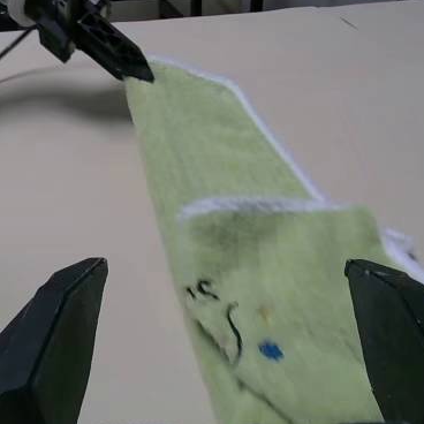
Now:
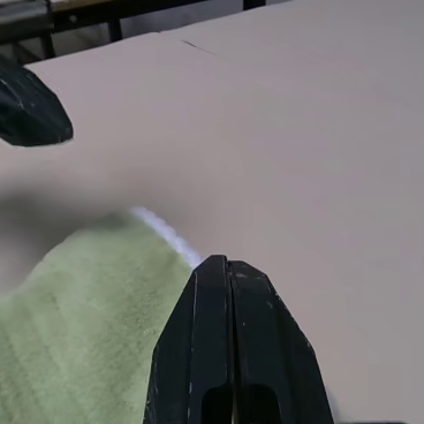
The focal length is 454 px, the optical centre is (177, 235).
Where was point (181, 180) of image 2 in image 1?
[319, 130]
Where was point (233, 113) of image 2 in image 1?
[373, 87]
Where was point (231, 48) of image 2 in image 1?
[381, 32]
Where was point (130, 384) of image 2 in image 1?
[266, 248]
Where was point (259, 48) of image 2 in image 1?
[409, 37]
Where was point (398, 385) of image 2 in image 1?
out of view
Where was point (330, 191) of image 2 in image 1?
out of view
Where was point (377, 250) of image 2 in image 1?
out of view
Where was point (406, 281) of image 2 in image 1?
out of view
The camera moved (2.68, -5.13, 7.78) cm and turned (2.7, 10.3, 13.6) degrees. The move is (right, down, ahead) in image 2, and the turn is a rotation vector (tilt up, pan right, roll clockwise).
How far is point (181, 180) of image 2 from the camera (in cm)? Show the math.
Match in image 1: (319, 130)
Lens distortion: small
Without the rotation = (319, 130) rotated by (-2.7, -10.3, -13.6) degrees = (208, 136)
Shift in y = 136 - 180 = -44 px
Pixels from centre = 136 - 235 = -99 px
Depth = (focal length * move down - pixels from centre * move ahead) / shift = (454 * (-5.13) - (-99) * 7.78) / (-44) = (-2329.02 - (-770.22)) / (-44) = -1558.8 / (-44) = 35.4 cm
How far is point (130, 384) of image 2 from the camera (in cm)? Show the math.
Match in image 1: (266, 248)
Lens distortion: small
Without the rotation = (266, 248) rotated by (-2.7, -10.3, -13.6) degrees = (187, 257)
Shift in y = 257 - 384 = -127 px
Pixels from centre = 257 - 235 = 22 px
Depth = (focal length * move down - pixels from centre * move ahead) / shift = (454 * (-5.13) - 22 * 7.78) / (-127) = (-2329.02 - 171.16) / (-127) = -2500.18 / (-127) = 19.7 cm
